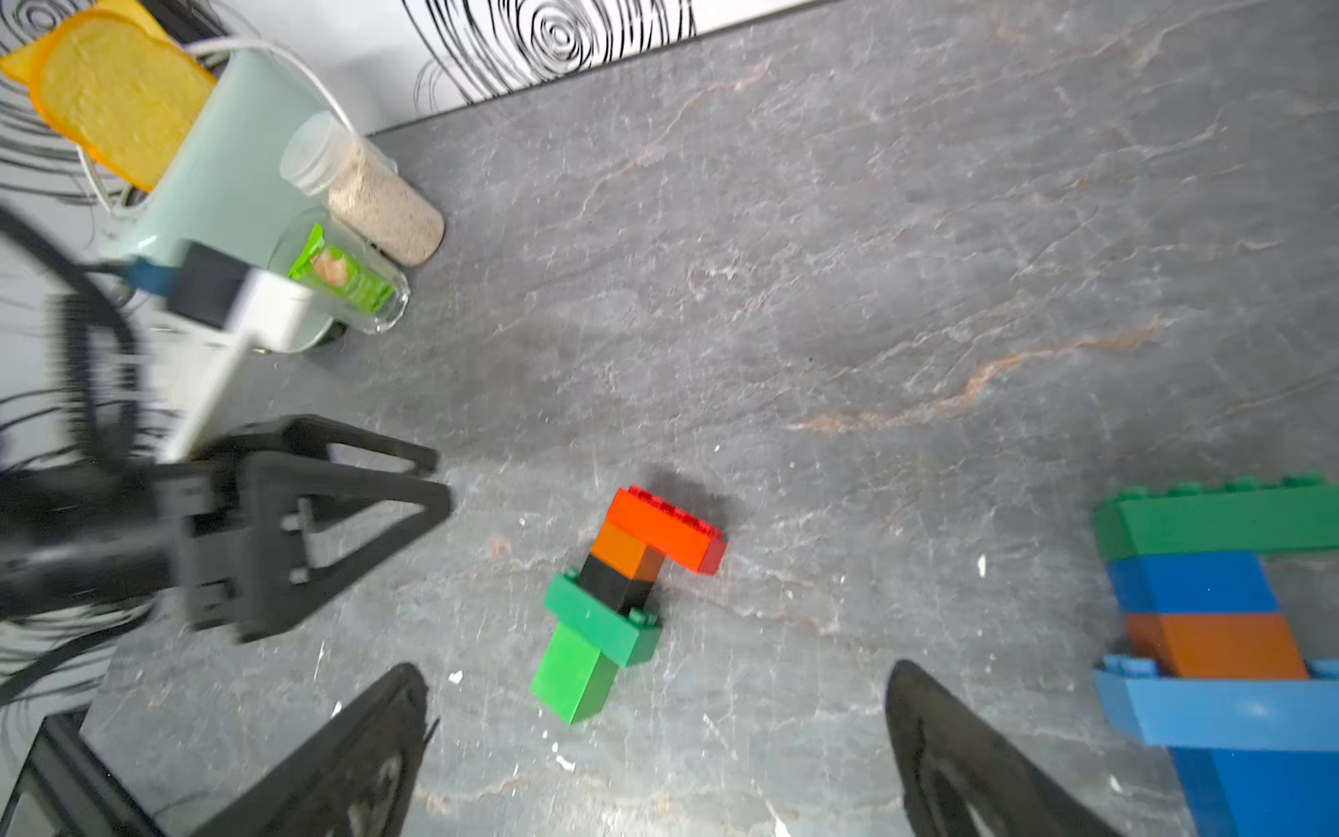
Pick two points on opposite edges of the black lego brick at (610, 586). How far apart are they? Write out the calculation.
Actual size ~ 4.2 cm
Opposite edges: (579, 572), (645, 602)
Size in pixels = sqrt((645 - 579)**2 + (602 - 572)**2) = 72 px
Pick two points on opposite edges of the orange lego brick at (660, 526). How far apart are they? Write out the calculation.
Actual size ~ 6.8 cm
Opposite edges: (613, 500), (720, 559)
Size in pixels = sqrt((720 - 613)**2 + (559 - 500)**2) = 122 px
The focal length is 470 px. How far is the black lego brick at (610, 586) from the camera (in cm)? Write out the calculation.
Distance = focal length * actual size / size in pixels = 470 * 4.2 / 72 = 27.4 cm
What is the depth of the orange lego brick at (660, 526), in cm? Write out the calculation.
Distance = focal length * actual size / size in pixels = 470 * 6.8 / 122 = 26.2 cm
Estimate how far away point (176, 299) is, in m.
0.199
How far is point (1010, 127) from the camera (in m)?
0.281
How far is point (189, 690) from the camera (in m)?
0.431
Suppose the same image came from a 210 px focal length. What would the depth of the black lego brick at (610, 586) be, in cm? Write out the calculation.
Distance = focal length * actual size / size in pixels = 210 * 4.2 / 72 = 12.2 cm
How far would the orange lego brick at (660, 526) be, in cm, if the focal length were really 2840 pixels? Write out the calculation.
Distance = focal length * actual size / size in pixels = 2840 * 6.8 / 122 = 158.3 cm
